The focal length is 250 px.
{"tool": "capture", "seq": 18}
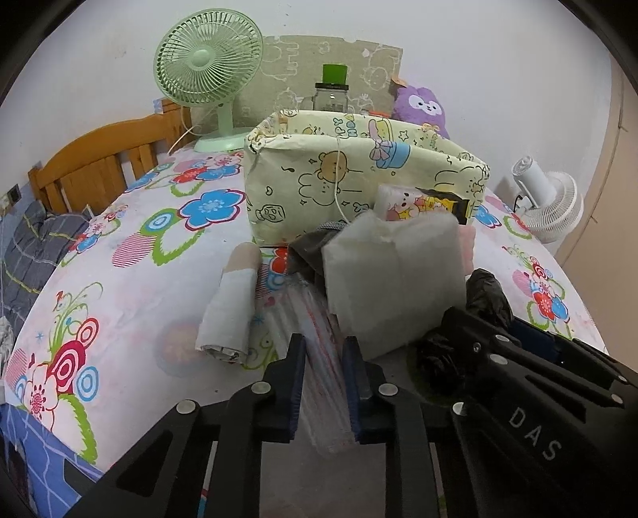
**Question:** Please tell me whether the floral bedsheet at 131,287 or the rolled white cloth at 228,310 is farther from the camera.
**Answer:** the floral bedsheet

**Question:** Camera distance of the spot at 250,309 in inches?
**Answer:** roughly 5.8 inches

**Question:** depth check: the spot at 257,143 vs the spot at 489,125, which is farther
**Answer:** the spot at 489,125

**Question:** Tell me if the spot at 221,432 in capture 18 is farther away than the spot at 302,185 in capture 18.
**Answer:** nope

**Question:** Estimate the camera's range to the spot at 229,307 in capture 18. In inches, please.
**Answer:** roughly 5.7 inches

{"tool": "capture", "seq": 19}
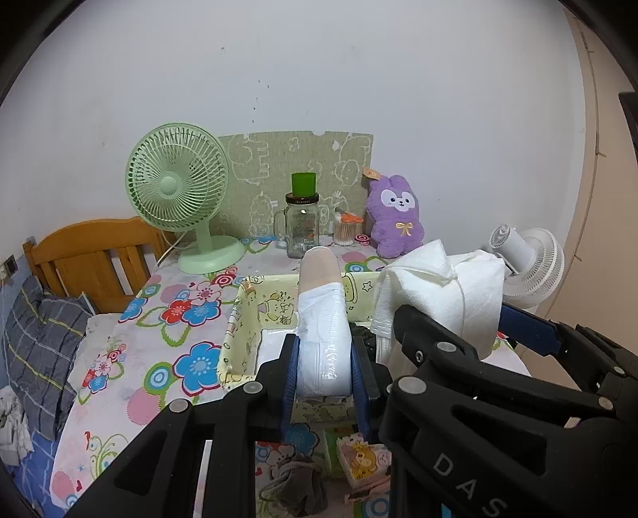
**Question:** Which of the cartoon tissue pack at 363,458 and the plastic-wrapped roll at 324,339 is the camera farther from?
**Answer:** the cartoon tissue pack

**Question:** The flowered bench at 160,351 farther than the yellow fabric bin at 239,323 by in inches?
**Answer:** roughly 2.2 inches

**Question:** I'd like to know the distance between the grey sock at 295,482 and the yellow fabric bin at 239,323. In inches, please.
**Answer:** roughly 6.7 inches

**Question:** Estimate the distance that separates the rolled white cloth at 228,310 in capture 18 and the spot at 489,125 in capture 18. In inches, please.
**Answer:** roughly 33.8 inches

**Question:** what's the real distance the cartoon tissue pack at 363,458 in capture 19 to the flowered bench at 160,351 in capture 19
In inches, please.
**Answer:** roughly 12.6 inches

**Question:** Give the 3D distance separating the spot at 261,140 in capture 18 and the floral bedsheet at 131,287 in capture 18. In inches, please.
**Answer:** roughly 6.5 inches

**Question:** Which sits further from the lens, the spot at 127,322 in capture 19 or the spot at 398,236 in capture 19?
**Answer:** the spot at 398,236 in capture 19

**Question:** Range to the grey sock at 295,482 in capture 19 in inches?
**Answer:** roughly 5.6 inches

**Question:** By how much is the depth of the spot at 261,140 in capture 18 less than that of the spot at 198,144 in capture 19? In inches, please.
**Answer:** 7.7 inches

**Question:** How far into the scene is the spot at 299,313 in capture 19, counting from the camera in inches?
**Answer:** roughly 5.2 inches

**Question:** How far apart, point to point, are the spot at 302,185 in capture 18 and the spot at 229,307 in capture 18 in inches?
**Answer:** roughly 3.7 inches

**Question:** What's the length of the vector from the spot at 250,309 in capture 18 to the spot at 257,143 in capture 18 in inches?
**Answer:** roughly 4.2 inches

